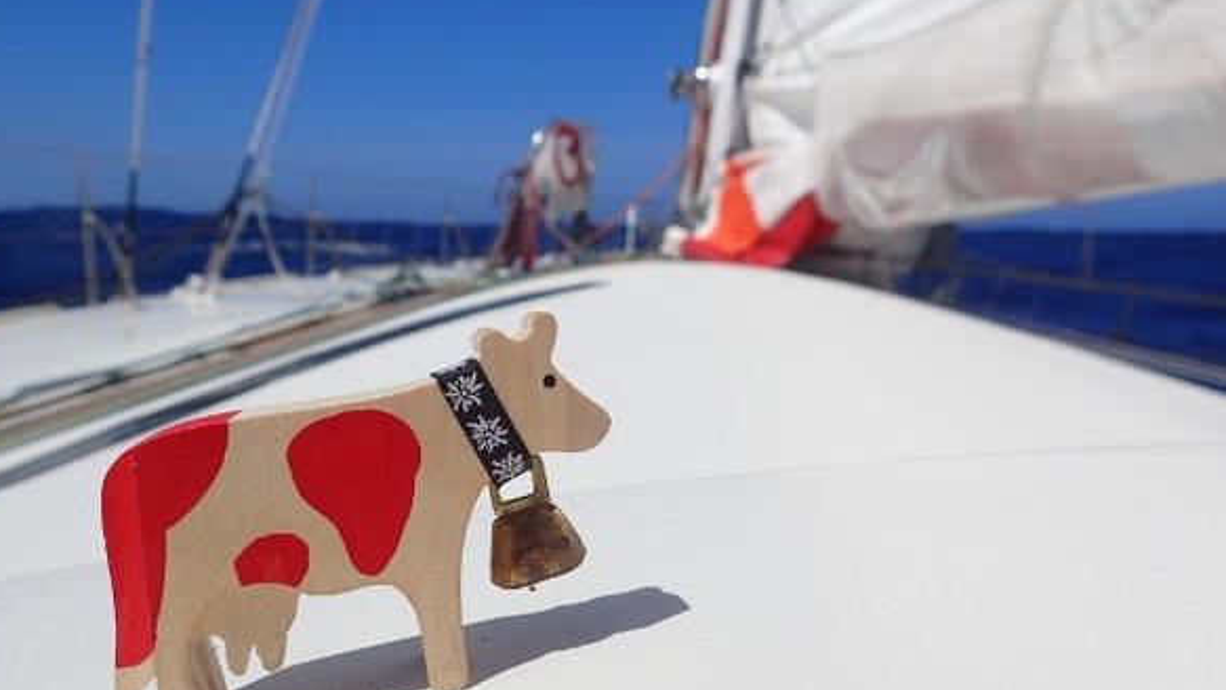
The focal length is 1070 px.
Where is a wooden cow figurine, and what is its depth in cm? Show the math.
Pixel: (318, 516)
Edges: (120, 625), (566, 381)
Span in the image = √((566 − 120)² + (625 − 381)²) = 508 px
Physical span ≈ 11.2 cm
Depth = focal length × physical span / span in the image = 1070 × 11.2 / 508 = 23.6 cm
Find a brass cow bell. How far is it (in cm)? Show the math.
Pixel: (533, 535)
Edges: (533, 455), (533, 583)
Span in the image = 583 − 455 = 128 px
Physical span ≈ 3.0 cm
Depth = focal length × physical span / span in the image = 1070 × 3.0 / 128 = 25.1 cm
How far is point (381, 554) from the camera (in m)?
0.24
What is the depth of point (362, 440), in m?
0.24
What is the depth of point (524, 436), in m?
0.25
